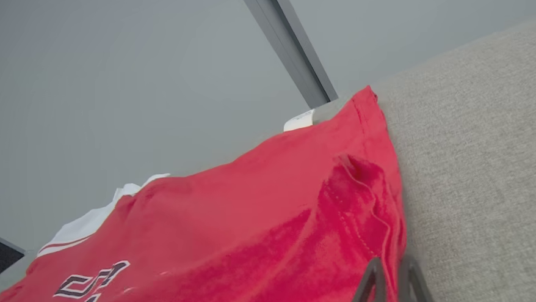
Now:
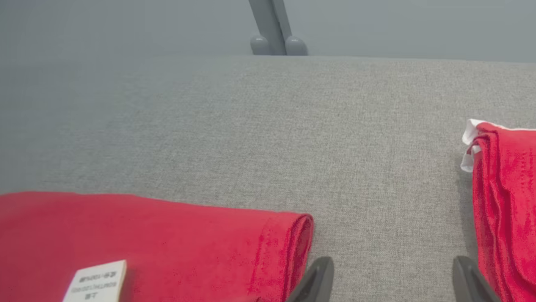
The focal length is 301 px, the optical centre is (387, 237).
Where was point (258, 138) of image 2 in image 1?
[406, 131]
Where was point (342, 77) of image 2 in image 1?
[442, 64]
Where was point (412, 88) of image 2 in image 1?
[525, 37]
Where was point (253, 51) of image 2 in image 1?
hidden
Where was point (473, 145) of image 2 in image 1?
out of view
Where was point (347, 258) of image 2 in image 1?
out of view
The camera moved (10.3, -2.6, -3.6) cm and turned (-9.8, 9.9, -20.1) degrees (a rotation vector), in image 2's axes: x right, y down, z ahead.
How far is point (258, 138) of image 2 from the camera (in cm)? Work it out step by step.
In image 1: (406, 131)
Lens distortion: small
Without the rotation = (406, 131) rotated by (9.8, -9.9, 20.1) degrees = (402, 76)
Disparity in x = 402 − 258 = 144 px
Pixels from centre = 402 − 387 = 15 px
Depth = (focal length × move right − pixels from centre × move ahead) ÷ disparity = (301 × 10.3 − 15 × (-3.6)) ÷ 144 = (3100.3 − (-54)) ÷ 144 = 3154.3 ÷ 144 = 21.9 cm
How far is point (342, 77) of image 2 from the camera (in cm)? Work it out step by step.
In image 1: (442, 64)
Lens distortion: small
Without the rotation = (442, 64) rotated by (9.8, -9.9, 20.1) degrees = (463, 21)
Disparity in x = 463 − 342 = 121 px
Pixels from centre = 463 − 387 = 76 px
Depth = (focal length × move right − pixels from centre × move ahead) ÷ disparity = (301 × 10.3 − 76 × (-3.6)) ÷ 121 = (3100.3 − (-273.6)) ÷ 121 = 3373.9 ÷ 121 = 27.9 cm
